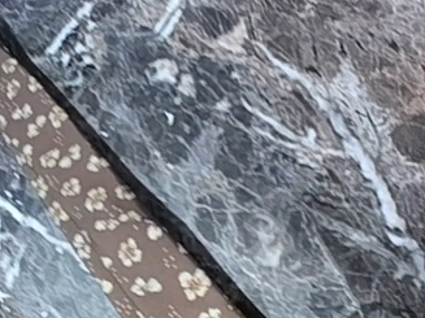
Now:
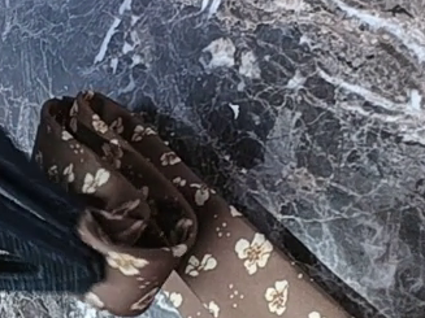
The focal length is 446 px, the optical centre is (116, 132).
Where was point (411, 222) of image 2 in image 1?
[296, 221]
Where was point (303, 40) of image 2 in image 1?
[234, 76]
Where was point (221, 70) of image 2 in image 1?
[163, 84]
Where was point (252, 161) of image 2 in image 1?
[178, 159]
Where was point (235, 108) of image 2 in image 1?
[170, 116]
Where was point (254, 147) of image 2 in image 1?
[181, 149]
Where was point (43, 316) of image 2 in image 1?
out of view
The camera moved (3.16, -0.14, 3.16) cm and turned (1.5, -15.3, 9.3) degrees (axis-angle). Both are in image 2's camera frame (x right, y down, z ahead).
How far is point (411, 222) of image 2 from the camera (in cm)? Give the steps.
Same point in image 1: (296, 221)
Lens distortion: too large to triangulate
Depth ≈ 9.7 cm
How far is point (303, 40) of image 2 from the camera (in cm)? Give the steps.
Same point in image 1: (234, 76)
Lens distortion: too large to triangulate
Depth ≈ 13.0 cm
